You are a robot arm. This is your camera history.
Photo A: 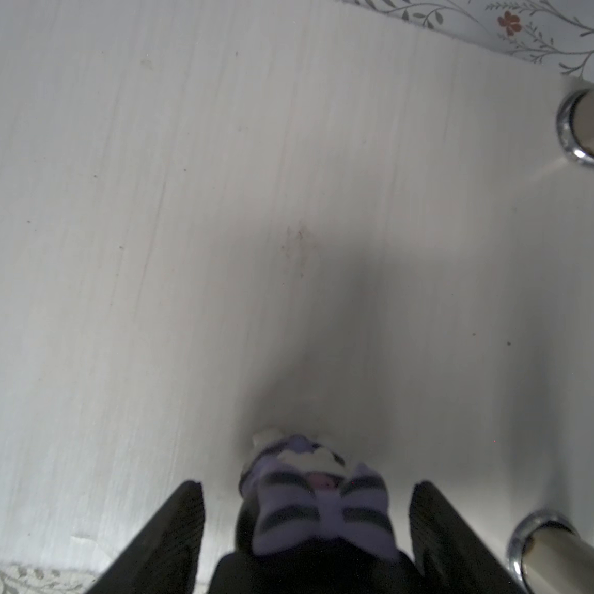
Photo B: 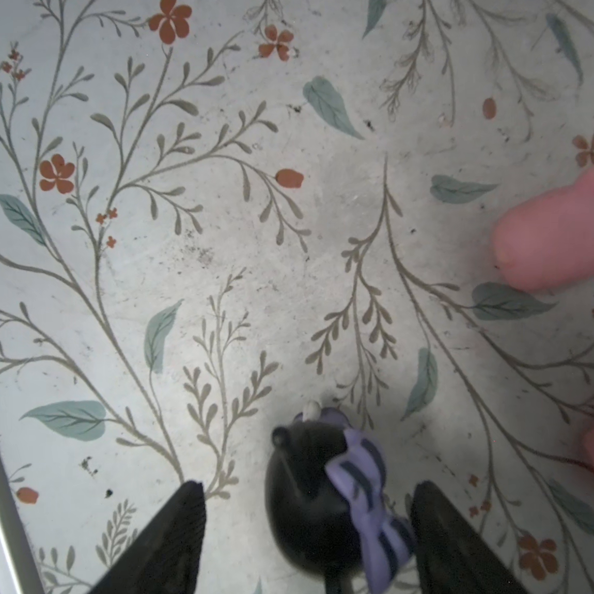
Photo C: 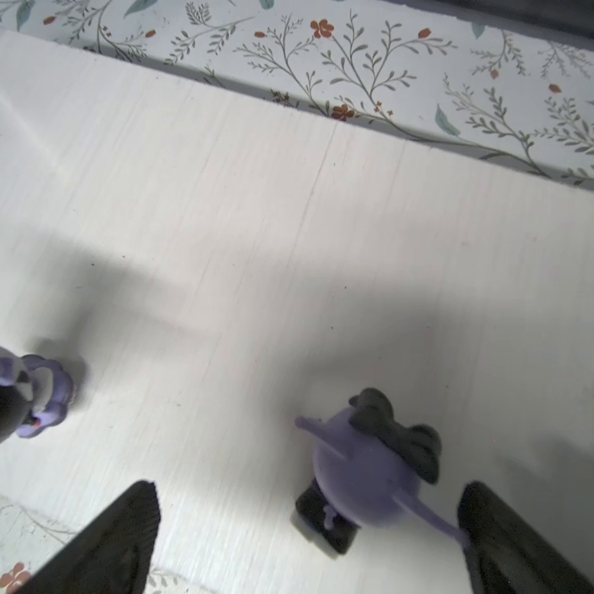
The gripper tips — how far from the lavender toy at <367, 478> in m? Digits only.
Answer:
0.020
